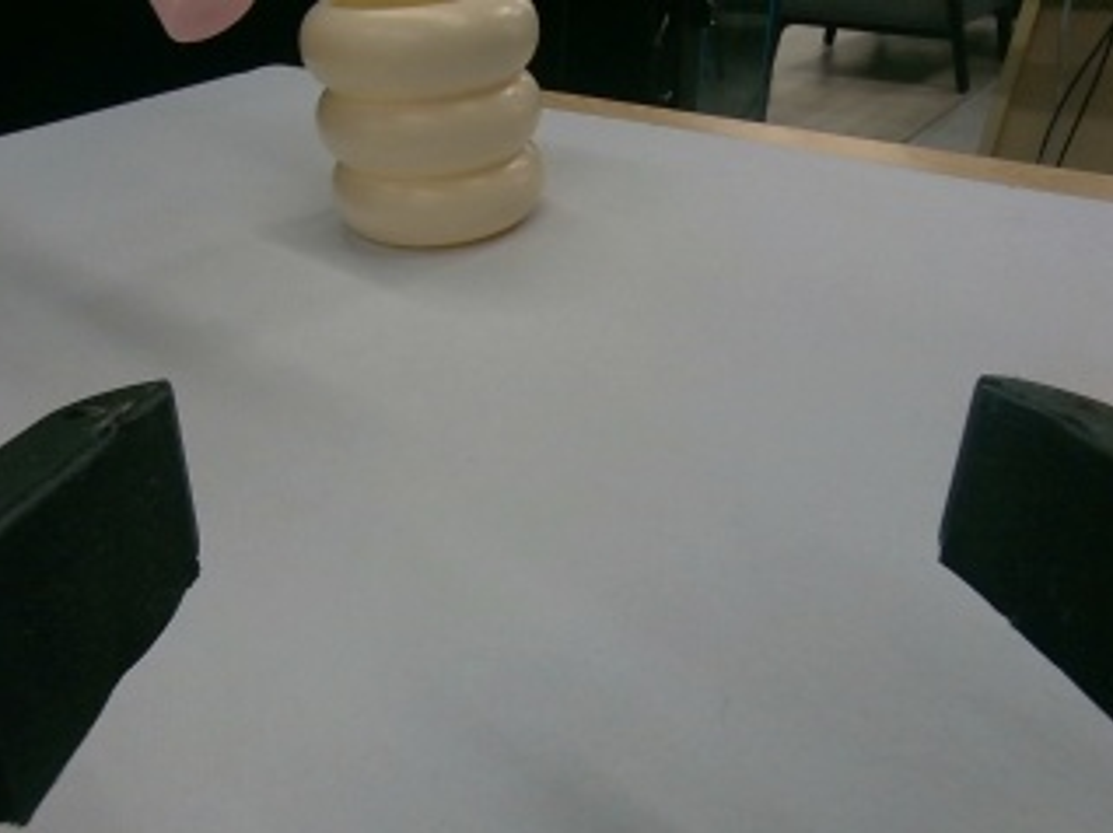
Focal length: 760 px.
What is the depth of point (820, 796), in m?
0.141
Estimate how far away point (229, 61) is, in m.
0.807
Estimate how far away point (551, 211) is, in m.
0.375
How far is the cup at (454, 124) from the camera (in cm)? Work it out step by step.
Real size: about 9.5 cm
Opposite edges: (320, 124), (537, 124)
Size in the image = 537 - 320 = 217 px
Distance = focal length * real size / size in the image = 760 * 9.5 / 217 = 33.3 cm
